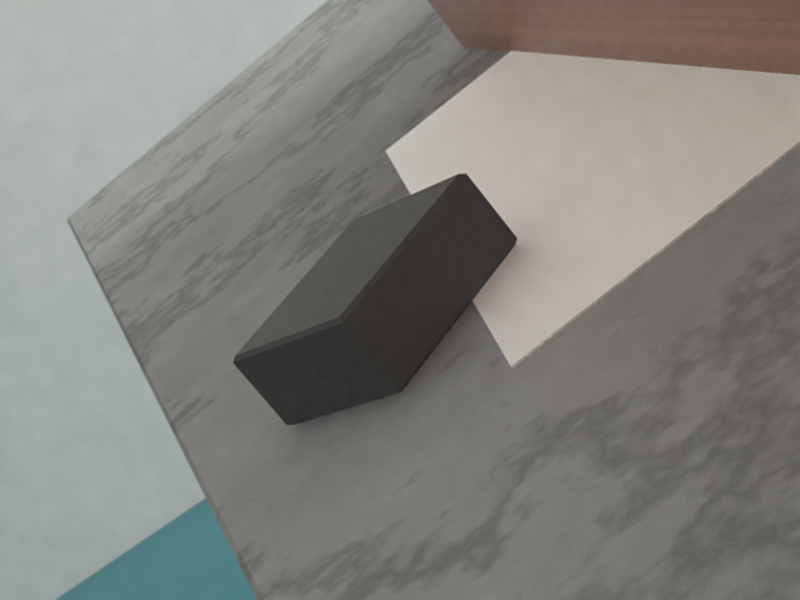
1. camera to the surface at (305, 337) distance pls
Tell me briefly.
About 17.6 inches.
2. Estimate depth: the surface at (273, 356). Tell me briefly.
Roughly 18.1 inches.
3. Tell me how far into the scene the block at (377, 302) sits, measured from the camera. Tell me briefly.
Somewhere near 17.4 inches.
4. ok so the surface at (493, 561) and the surface at (533, 30), which one is further away from the camera in this shot
Answer in a sentence.
I'd go with the surface at (533, 30).
5. What's the range from the camera to the surface at (148, 139)? Tell me briefly.
Looks like 137.2 inches.
6. The surface at (310, 378) further away than the surface at (287, 183)?
no
